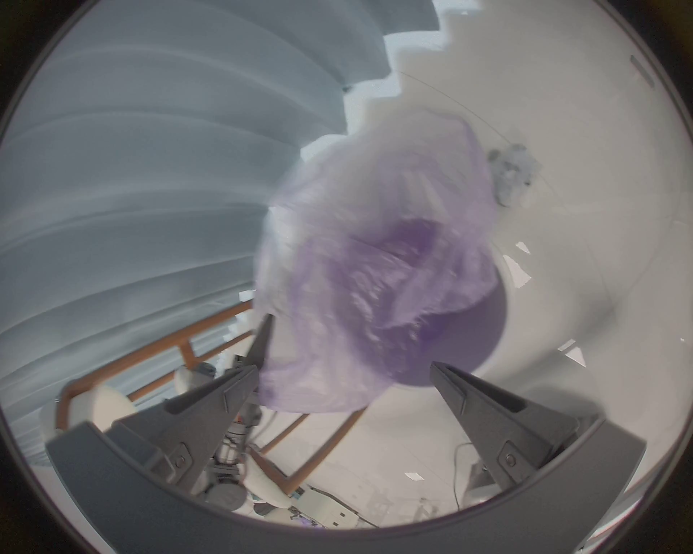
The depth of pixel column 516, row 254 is 10.9 in.
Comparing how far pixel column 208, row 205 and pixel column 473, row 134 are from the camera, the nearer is pixel column 473, row 134.
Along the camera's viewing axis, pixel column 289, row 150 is 15.7 in out.
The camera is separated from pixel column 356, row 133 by 15.0 in.
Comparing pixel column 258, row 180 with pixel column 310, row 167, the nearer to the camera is pixel column 258, row 180.
